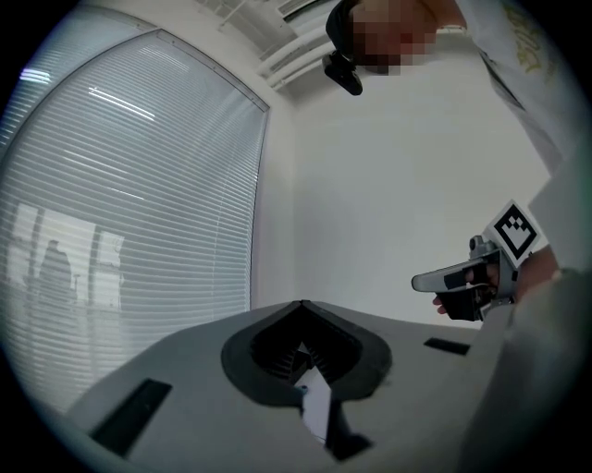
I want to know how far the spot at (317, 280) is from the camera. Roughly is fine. 70 cm
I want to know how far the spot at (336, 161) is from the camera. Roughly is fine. 79 cm
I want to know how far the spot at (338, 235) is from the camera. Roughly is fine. 69 cm
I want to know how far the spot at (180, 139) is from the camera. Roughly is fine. 39 cm
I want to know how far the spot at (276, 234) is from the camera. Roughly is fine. 74 cm
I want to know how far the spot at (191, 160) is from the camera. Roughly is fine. 43 cm
